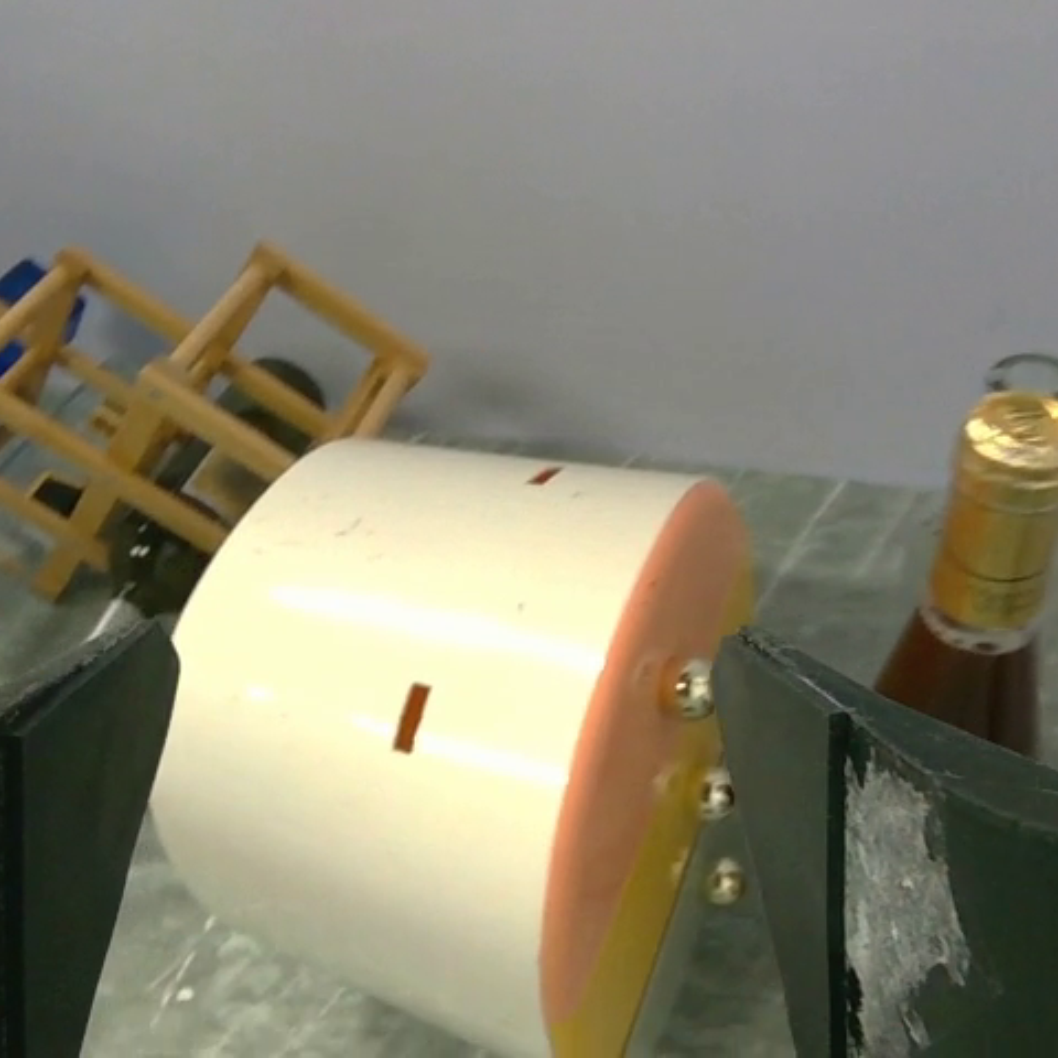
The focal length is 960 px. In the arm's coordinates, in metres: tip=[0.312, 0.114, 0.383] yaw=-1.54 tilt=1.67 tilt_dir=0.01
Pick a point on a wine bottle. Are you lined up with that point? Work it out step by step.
Wine bottle: pixel (959, 673)
Where the gripper would land if lowered straight down: below the image
Offset right in the image ≈ 0.122 m
Offset up in the image ≈ 0.073 m
Image right, in the arm's axes = (cos(yaw), sin(yaw)) = (cos(-1.54), sin(-1.54)) = (0.031, -1.000)
Image up, in the arm's axes = (-sin(yaw), cos(yaw)) = (1.000, 0.031)
Move = offset right × image right + offset up × image up = 0.122 × (0.031, -1.000) + 0.073 × (1.000, 0.031) = (0.077, -0.120) m
New position = tip + move = (0.312, 0.114) + (0.077, -0.120) = (0.389, -0.006) m
Length of the move = √(0.077² + (-0.120)²) = 0.143 m
Lined up (within 0.02 m)? 0.143 ≥ 0.02, so no
